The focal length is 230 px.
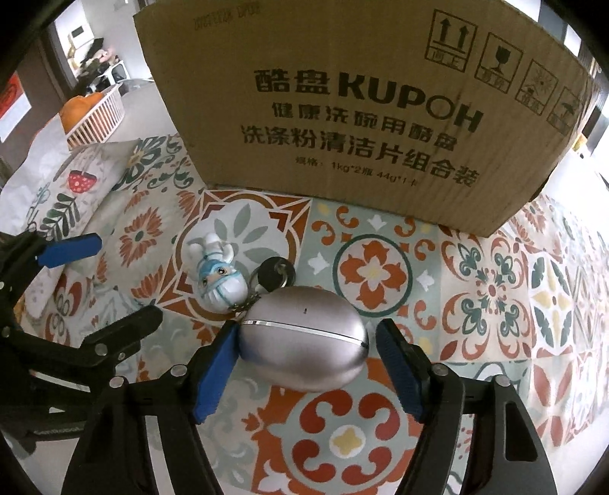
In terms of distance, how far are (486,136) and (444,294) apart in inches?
3.84

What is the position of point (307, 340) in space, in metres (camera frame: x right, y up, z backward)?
(0.000, -0.033, -0.097)

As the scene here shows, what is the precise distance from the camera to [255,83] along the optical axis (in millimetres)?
86

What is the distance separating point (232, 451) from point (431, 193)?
193 mm

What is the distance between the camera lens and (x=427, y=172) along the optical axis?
0.365 ft

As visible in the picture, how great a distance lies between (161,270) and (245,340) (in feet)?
0.304

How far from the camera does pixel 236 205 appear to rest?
0.164 meters

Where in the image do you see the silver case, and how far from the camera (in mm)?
(303,343), 97 mm

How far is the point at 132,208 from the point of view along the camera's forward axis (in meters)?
0.175

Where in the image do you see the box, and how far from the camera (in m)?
(343, 114), 0.095 m

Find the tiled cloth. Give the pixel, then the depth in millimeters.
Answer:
(491, 289), 129 millimeters

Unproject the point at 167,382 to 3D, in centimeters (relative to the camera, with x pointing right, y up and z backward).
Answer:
(-5.0, -4.2, -6.4)

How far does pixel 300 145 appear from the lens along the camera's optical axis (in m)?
0.119

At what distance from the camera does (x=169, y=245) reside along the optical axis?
0.153 m

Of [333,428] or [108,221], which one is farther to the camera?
[108,221]

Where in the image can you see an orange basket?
[97,110]

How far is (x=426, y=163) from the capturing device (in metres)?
0.106

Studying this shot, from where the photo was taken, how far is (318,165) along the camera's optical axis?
0.427ft

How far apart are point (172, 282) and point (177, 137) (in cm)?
18.8

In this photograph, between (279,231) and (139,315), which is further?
(279,231)

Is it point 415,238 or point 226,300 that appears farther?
point 415,238

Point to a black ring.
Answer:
(275, 272)
